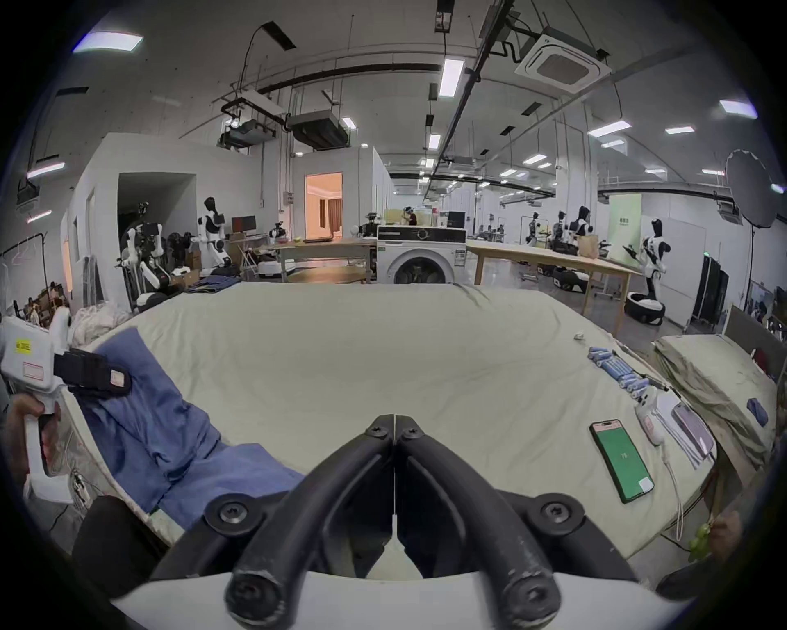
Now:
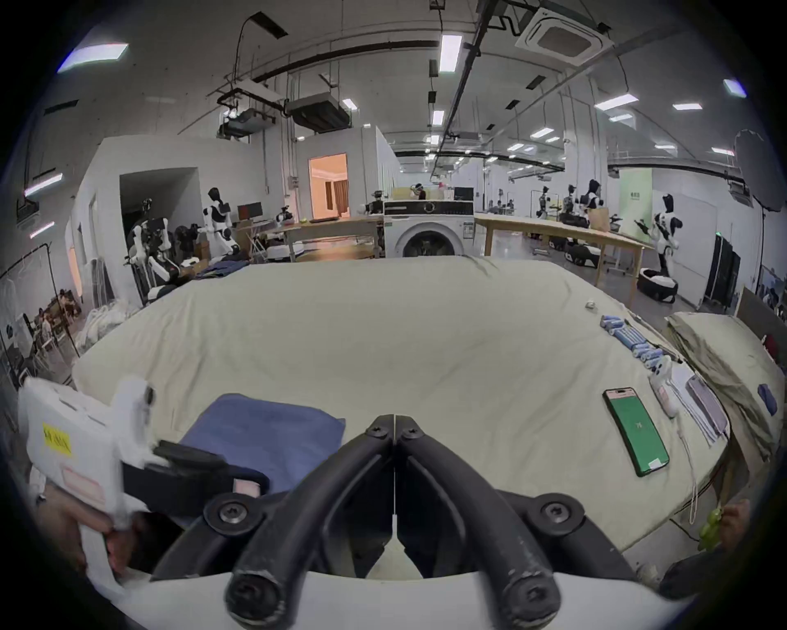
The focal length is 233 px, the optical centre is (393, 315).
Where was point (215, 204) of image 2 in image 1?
[210, 215]
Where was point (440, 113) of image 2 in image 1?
[437, 137]
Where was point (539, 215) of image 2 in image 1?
[528, 241]
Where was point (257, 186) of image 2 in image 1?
[253, 198]
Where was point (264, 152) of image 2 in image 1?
[263, 165]
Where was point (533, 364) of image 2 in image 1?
[524, 397]
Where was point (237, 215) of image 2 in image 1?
[231, 227]
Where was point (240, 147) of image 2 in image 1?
[239, 158]
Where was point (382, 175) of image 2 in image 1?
[376, 196]
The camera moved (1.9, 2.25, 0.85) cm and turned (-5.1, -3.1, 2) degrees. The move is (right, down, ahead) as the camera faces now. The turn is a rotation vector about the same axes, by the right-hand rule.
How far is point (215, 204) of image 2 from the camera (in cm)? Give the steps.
In image 1: (210, 215)
Lens distortion: too large to triangulate
Depth by eye ≈ 274.1 cm
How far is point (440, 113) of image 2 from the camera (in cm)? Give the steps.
In image 1: (437, 137)
Lens distortion: too large to triangulate
Depth by eye ≈ 471.9 cm
